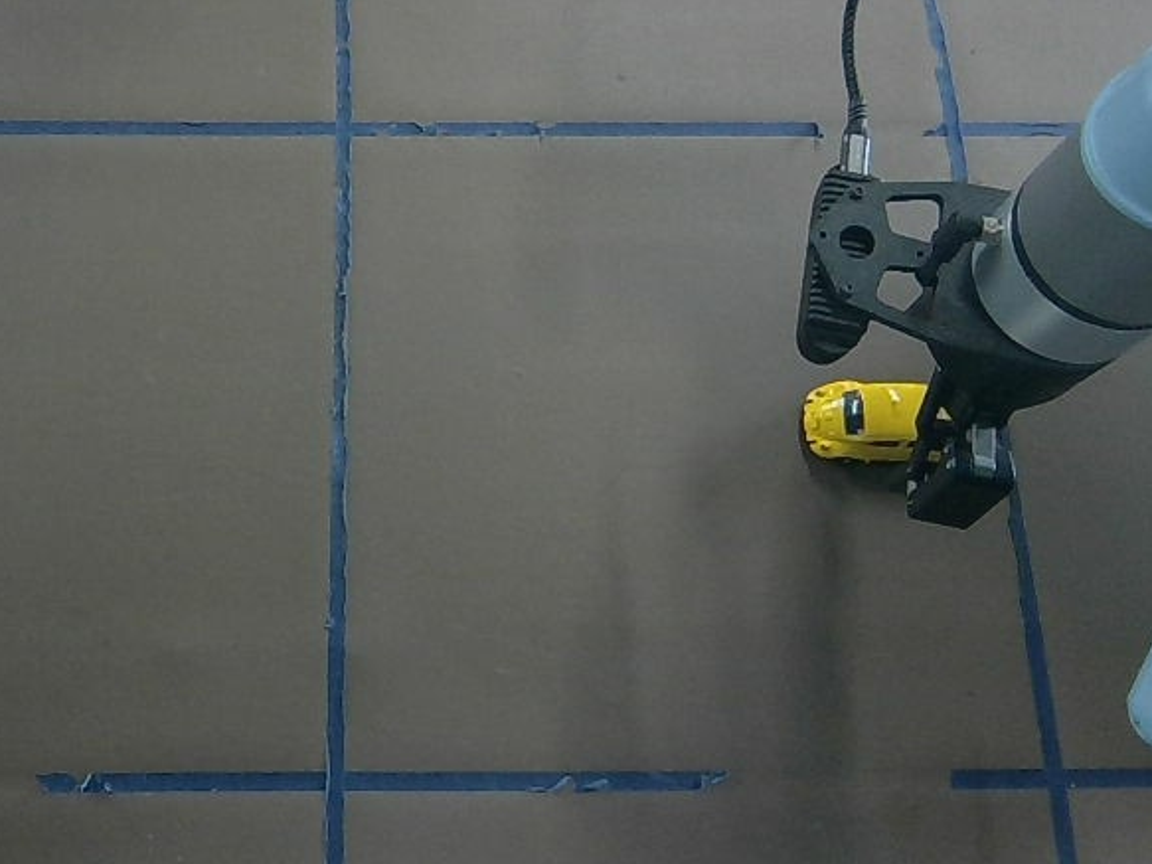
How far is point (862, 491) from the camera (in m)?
0.820
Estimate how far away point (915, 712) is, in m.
0.771
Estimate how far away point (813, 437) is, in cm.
81.9
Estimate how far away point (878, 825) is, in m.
0.756
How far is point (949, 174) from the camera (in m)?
0.890
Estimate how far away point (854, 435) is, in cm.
80.0
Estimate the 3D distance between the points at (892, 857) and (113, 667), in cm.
43.7
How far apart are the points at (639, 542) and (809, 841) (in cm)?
18.0
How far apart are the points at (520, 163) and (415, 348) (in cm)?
14.3
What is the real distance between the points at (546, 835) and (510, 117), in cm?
43.5
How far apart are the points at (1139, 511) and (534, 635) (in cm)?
36.7
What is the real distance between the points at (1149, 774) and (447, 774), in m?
0.387
